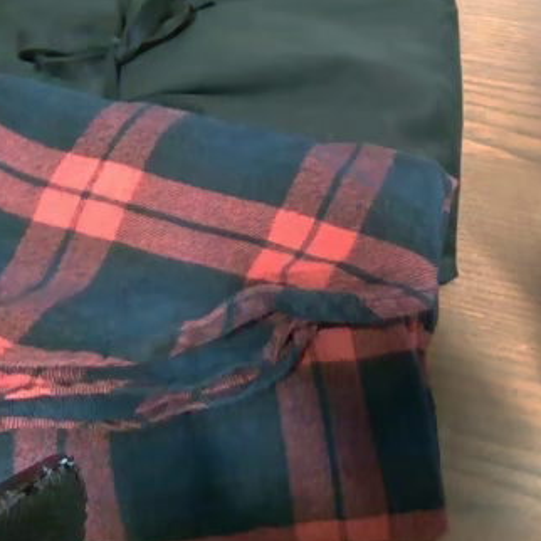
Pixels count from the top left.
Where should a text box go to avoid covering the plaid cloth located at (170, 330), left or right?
Right
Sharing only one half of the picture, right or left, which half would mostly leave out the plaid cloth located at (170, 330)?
Right
